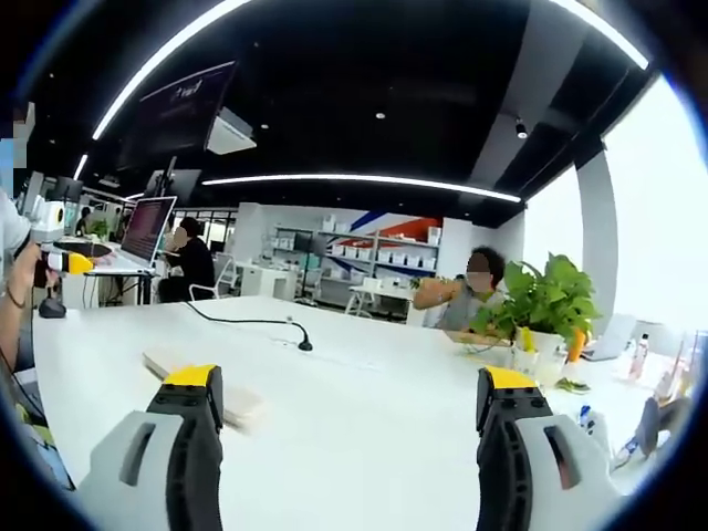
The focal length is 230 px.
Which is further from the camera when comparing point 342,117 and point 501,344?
point 342,117

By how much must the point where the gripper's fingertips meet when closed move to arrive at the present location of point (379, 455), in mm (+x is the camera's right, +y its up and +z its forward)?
(24, -177, 88)

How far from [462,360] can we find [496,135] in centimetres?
265.9

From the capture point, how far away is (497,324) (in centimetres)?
65.0

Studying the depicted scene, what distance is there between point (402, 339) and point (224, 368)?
624 millimetres

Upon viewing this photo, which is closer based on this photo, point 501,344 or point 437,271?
point 501,344

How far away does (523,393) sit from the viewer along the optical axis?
65 millimetres

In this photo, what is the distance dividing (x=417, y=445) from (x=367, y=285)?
3053mm

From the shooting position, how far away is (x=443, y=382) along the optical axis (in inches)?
17.92

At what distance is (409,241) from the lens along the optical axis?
5015mm

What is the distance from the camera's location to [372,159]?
139.36 inches

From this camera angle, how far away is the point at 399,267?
5.010m

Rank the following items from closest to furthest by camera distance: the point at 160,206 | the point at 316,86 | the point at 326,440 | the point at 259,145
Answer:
1. the point at 326,440
2. the point at 160,206
3. the point at 316,86
4. the point at 259,145

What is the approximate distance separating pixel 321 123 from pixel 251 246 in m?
3.656

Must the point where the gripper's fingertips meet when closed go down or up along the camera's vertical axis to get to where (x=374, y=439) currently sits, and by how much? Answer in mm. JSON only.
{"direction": "down", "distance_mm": 178}

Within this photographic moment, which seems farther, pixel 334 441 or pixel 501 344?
pixel 501 344

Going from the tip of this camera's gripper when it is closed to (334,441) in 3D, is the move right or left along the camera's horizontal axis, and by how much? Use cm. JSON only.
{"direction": "left", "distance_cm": 3.2}

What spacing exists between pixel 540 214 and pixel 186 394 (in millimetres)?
4062

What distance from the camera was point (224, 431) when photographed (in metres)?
0.200

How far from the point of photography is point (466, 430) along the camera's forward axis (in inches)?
10.33

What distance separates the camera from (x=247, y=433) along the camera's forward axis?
214mm

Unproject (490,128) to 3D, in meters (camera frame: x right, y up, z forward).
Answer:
(1.571, 1.547, 1.941)

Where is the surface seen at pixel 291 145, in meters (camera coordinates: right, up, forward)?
(-0.954, 1.941, 3.308)

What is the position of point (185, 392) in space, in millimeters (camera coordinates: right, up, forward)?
(-70, -53, 69)

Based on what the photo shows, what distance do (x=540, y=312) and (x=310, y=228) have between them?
5323 mm

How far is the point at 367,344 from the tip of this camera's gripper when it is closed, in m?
0.599

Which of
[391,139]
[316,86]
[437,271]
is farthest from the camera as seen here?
[437,271]
